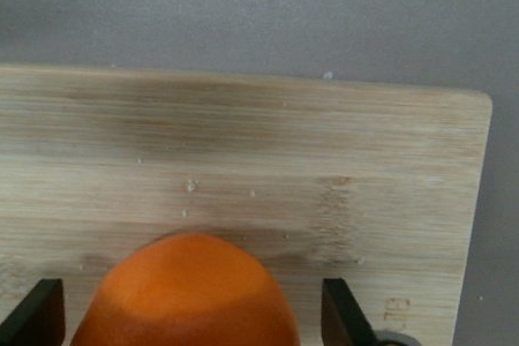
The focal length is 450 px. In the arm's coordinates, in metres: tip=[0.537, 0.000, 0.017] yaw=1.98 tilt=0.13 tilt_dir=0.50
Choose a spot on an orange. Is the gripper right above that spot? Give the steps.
Orange: at (183, 317)
Where the gripper would land: (193, 289)
Offset right in the image ≈ -0.001 m
Offset up in the image ≈ 0.015 m, after correcting for the viewing angle (in raw pixels, the point is below the landing spot)
Image right, in the arm's axes = (cos(yaw), sin(yaw)) = (cos(1.98), sin(1.98)) = (-0.398, 0.917)
Image up, in the arm's axes = (-sin(yaw), cos(yaw)) = (-0.917, -0.398)
Move = offset right × image right + offset up × image up = -0.001 × (-0.398, 0.917) + 0.015 × (-0.917, -0.398) = (-0.013, -0.007) m
New position = tip + move = (0.537, 0.000) + (-0.013, -0.007) = (0.524, -0.007) m
Distance to move = √((-0.013)² + (-0.007)²) = 0.015 m
Lined up (within 0.02 m)? 0.015 < 0.02, so yes
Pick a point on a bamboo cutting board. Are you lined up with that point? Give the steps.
Bamboo cutting board: at (195, 138)
Where the gripper would land: (193, 289)
Offset right in the image ≈ 0.002 m
Offset up in the image ≈ 0.054 m
Image right, in the arm's axes = (cos(yaw), sin(yaw)) = (cos(1.98), sin(1.98)) = (-0.398, 0.917)
Image up, in the arm's axes = (-sin(yaw), cos(yaw)) = (-0.917, -0.398)
Move = offset right × image right + offset up × image up = 0.002 × (-0.398, 0.917) + 0.054 × (-0.917, -0.398) = (-0.050, -0.020) m
New position = tip + move = (0.537, 0.000) + (-0.050, -0.020) = (0.487, -0.020) m
Distance to move = √((-0.050)² + (-0.020)²) = 0.054 m
Lined up (within 0.02 m)? 0.054 ≥ 0.02, so no
